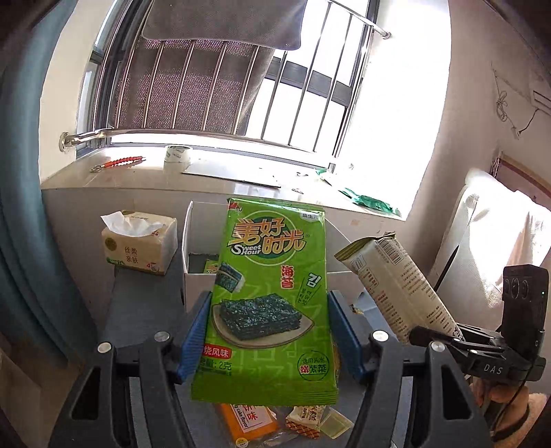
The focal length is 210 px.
### Find the depth of the spot at (317, 217).
Approximately 14.9 cm

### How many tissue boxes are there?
One

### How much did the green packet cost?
Can't tell from the photo

### From the camera, how far is the green seaweed packet at (272, 303)?
Approximately 11.3 cm

### Please report the distance between the lens and the spot at (101, 311).
Approximately 50.6 cm

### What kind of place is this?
A room with a large window

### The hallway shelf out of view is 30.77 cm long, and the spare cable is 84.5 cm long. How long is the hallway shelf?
The hallway shelf is 30.77 cm long.

### Pick the farther one: the spot at (303, 341) or the spot at (124, 120).
The spot at (124, 120)

